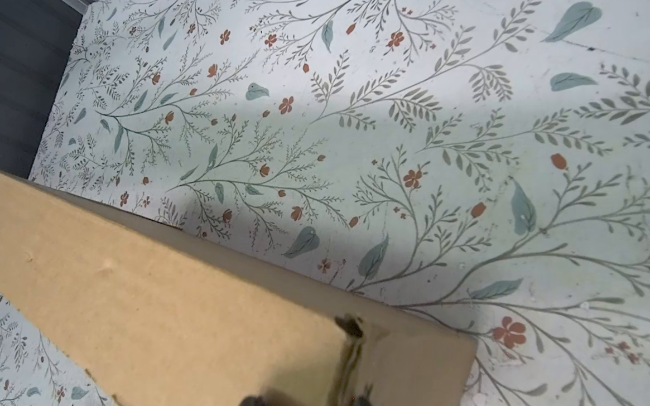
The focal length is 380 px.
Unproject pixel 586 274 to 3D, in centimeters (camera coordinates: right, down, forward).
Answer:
(13.7, 3.6, 20.5)

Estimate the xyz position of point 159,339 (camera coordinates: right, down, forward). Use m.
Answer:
(-0.055, 0.042, 0.121)

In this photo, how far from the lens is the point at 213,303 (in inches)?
4.45

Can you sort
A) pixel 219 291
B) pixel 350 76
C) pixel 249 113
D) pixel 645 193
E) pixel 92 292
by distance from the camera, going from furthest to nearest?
pixel 249 113
pixel 350 76
pixel 645 193
pixel 92 292
pixel 219 291

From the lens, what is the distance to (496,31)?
0.871 ft

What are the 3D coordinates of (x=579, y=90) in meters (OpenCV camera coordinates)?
(0.150, -0.062, 0.230)

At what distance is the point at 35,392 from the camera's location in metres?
0.419

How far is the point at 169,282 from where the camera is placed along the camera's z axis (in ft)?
0.410

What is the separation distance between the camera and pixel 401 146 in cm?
27.7

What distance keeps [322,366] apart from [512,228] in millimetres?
177

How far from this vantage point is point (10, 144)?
594 millimetres

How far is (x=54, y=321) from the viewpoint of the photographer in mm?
156

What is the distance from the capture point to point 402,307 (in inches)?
9.68

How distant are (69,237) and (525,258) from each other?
0.236 meters

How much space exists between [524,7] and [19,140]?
73.1 cm

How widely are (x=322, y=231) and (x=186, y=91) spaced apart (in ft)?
0.834

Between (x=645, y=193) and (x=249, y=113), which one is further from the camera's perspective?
(x=249, y=113)

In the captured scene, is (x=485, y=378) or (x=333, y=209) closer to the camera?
(x=485, y=378)

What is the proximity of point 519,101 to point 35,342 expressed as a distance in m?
0.566

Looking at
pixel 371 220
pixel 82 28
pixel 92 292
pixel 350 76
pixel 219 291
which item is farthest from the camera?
pixel 82 28

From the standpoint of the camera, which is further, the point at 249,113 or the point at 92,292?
the point at 249,113

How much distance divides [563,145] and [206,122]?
1.047 ft

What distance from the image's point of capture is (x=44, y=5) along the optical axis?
0.631 metres
